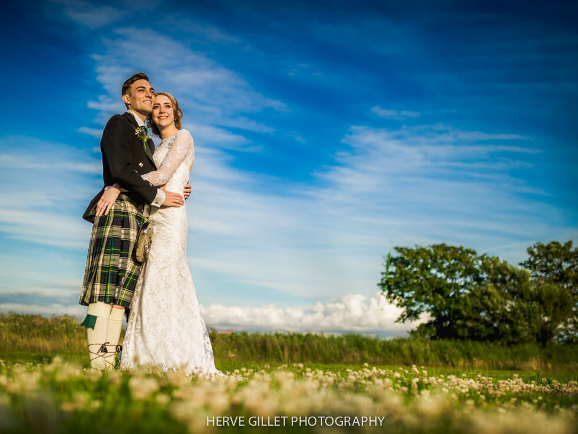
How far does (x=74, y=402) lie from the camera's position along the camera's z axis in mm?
2422

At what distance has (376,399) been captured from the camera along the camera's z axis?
3.04 m

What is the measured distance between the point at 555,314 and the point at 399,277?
10.6 meters

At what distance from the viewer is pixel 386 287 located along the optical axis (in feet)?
111

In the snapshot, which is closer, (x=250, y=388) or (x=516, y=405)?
(x=250, y=388)

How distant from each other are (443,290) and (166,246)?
29.7m

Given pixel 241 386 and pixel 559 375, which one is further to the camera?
pixel 559 375

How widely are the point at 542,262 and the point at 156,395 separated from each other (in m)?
43.3

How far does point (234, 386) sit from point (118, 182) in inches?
155

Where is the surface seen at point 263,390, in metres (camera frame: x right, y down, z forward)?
(-0.18, 1.25, 3.15)

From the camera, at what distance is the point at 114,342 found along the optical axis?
21.0 ft

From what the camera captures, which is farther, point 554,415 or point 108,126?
point 108,126

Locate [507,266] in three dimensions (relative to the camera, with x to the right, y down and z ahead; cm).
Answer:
(1524, 345, 3033)

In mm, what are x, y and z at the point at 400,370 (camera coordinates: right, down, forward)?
(2104, 2895, 8217)

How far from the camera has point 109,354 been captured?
20.5 ft

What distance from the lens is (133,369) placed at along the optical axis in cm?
493

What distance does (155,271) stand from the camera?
6678mm

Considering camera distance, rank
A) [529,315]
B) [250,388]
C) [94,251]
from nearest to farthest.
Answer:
[250,388]
[94,251]
[529,315]

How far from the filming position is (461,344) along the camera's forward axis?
2338cm

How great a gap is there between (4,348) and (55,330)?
2.37 meters

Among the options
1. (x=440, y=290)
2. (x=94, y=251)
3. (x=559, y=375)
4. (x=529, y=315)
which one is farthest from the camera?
(x=440, y=290)

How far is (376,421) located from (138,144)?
562cm

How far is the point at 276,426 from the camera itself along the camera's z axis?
2271mm
